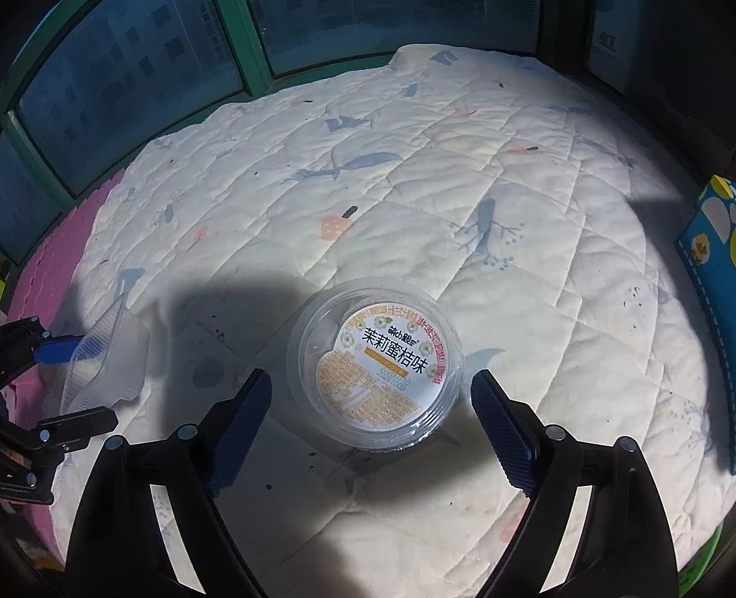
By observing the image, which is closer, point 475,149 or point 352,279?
point 352,279

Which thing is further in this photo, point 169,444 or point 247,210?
point 247,210

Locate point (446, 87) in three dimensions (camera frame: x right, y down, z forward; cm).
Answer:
(10.3, -27.7, 29.3)

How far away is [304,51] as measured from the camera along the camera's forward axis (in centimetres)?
36.2

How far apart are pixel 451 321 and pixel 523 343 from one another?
0.136 ft

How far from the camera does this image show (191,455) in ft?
0.201

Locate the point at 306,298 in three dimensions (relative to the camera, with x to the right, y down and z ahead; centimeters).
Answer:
(-3.6, 0.0, 16.9)

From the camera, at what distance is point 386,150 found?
0.231 m

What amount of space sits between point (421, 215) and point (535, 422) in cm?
14.8

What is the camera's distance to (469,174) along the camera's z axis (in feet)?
0.658

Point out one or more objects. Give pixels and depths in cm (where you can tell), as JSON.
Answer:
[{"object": "tray", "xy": [103, 363]}, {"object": "green basket", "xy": [700, 568]}, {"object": "printed label", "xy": [383, 368], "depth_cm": 10.2}]

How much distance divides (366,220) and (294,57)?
1.437ft

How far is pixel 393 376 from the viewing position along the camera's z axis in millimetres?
100

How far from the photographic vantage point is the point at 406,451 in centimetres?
11.9

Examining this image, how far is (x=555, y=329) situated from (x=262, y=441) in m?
0.169

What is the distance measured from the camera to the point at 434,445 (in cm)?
11.9

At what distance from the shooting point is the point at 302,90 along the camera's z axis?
352 mm

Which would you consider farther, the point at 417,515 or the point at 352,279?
the point at 352,279
